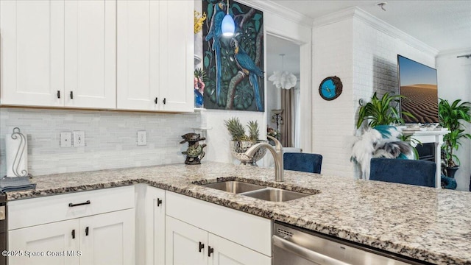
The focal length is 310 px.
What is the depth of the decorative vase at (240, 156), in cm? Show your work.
Edges: (230, 151), (266, 151)
Physical size ~ 35.3 cm
Size in pixels = 266 - 230 = 36 px
Depth = focal length * physical size / size in pixels = 310 * 35.3 / 36 = 304.0 cm
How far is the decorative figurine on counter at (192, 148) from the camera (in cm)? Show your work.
Edges: (193, 132), (193, 164)
Physical size ~ 29.1 cm
Size in pixels = 164 - 132 = 32 px
Depth = focal length * physical size / size in pixels = 310 * 29.1 / 32 = 281.9 cm
